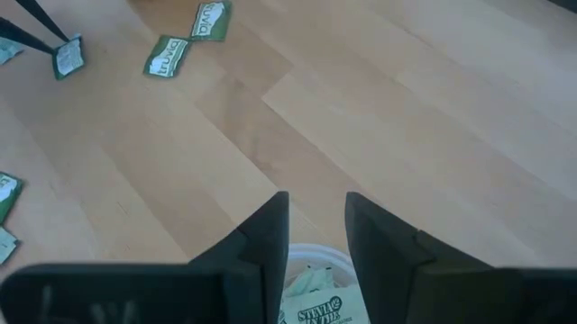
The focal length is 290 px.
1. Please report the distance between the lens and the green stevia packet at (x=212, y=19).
approximately 12 inches
